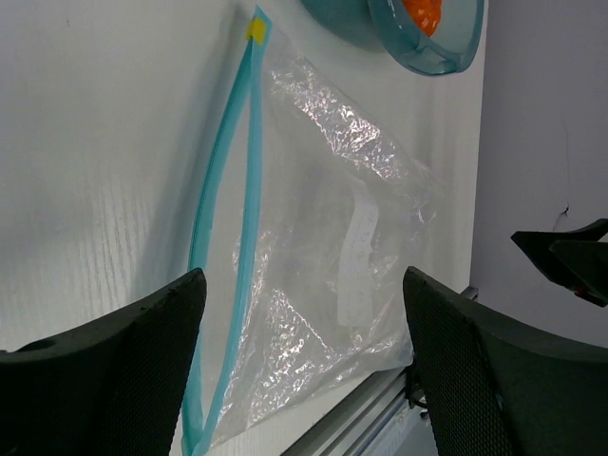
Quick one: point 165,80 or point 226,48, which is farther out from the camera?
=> point 226,48
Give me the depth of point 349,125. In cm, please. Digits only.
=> 34.5
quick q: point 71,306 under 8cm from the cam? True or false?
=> False.
